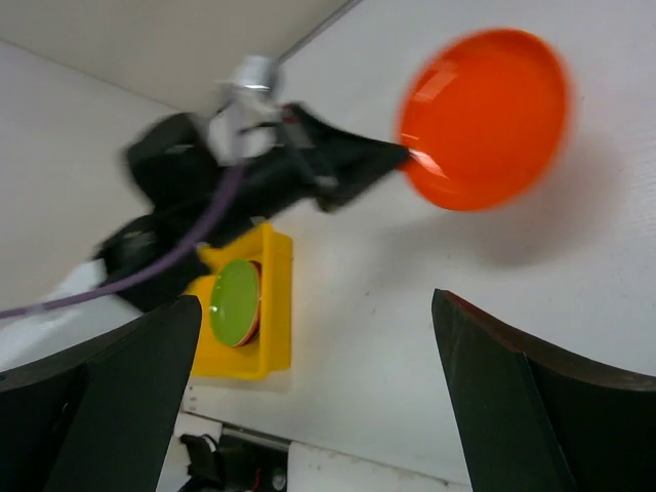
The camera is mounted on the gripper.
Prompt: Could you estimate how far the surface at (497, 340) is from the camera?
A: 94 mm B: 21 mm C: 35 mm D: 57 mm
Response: A

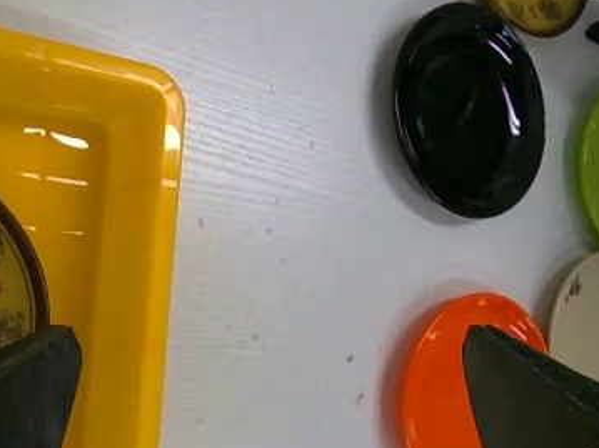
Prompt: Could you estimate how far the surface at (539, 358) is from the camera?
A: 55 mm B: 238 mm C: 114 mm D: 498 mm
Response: C

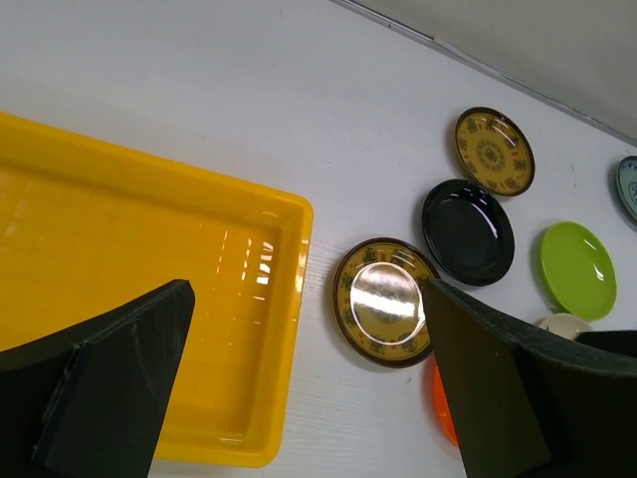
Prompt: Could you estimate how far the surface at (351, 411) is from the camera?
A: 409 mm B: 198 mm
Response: A

